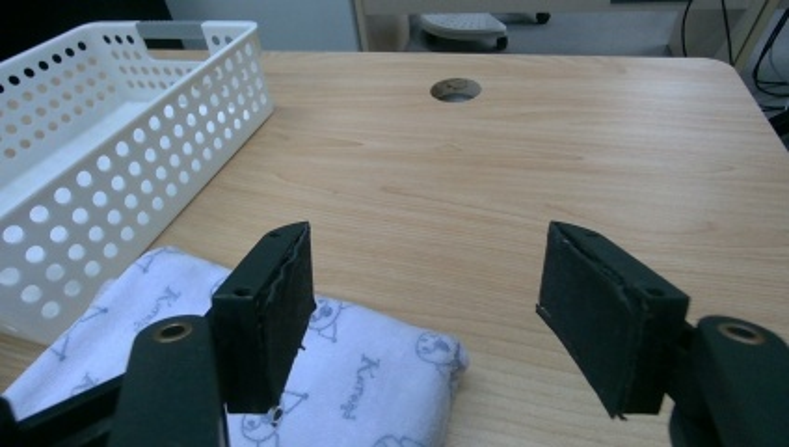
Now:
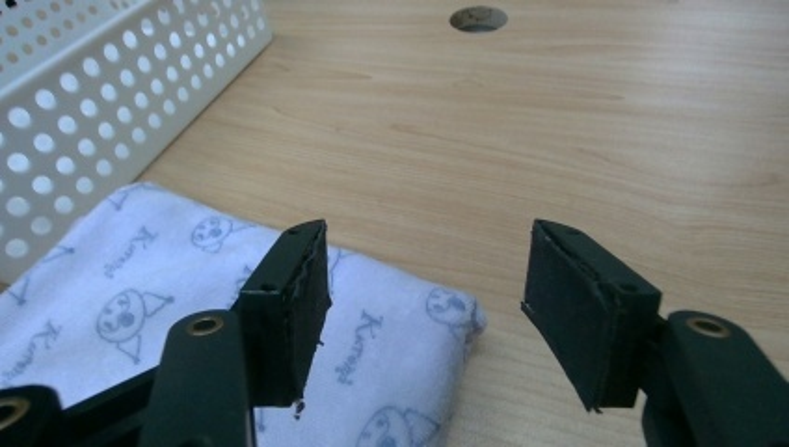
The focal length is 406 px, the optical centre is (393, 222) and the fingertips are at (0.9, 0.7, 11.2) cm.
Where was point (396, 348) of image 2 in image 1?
[391, 386]
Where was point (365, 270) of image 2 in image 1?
[364, 320]
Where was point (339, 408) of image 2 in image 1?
[345, 440]
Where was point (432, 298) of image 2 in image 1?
[421, 342]
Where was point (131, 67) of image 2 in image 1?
[154, 146]
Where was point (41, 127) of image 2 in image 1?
[79, 202]
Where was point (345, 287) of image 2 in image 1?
[347, 335]
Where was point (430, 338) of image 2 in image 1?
[420, 375]
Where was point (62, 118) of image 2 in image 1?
[96, 193]
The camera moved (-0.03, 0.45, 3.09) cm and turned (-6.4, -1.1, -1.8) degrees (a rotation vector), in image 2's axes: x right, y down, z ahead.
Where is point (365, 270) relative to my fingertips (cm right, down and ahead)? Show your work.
Match in image 1: (364, 320)
Lens distortion: small
Without the rotation = (364, 320) rotated by (6.4, 1.1, 1.8) degrees = (370, 272)
Shift in x = 370 − 365 = 5 px, too small to triangulate
Depth by eye ≈ 16.4 cm
Right of the camera = (x − centre x) × depth / focal length = (365 − 393) × 16.4 / 406 = -1.1 cm
Down from the camera = (y − centre y) × depth / focal length = (270 − 222) × 16.4 / 406 = 1.9 cm
Offset = (right, down, depth) − fingertips = (-1.1, 1.9, 16.4) − (0.9, 0.7, 11.2) = (-2.0, 1.2, 5.2) cm
If I closed now, would that point be between the fingertips? no
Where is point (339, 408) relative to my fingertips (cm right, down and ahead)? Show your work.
Match in image 1: (345, 440)
Lens distortion: small
Without the rotation = (345, 440) rotated by (6.4, 1.1, 1.8) degrees = (349, 383)
Shift in y = 383 − 408 = -25 px
Pixels from centre = 383 − 222 = 161 px
Depth = (focal length × move down − pixels from centre × move ahead) / shift = (406 × 0.45 − 161 × 3.09) / (-25) = (182.7 − 497.49) / (-25) = -314.79 / (-25) = 12.6 cm
Right of the camera = (x − centre x) × depth / focal length = (339 − 393) × 12.6 / 406 = -1.7 cm
Down from the camera = (y − centre y) × depth / focal length = (408 − 222) × 12.6 / 406 = 5.8 cm
Offset = (right, down, depth) − fingertips = (-1.7, 5.8, 12.6) − (0.9, 0.7, 11.2) = (-2.6, 5.1, 1.4) cm
If I closed now, would that point be between the fingertips? no
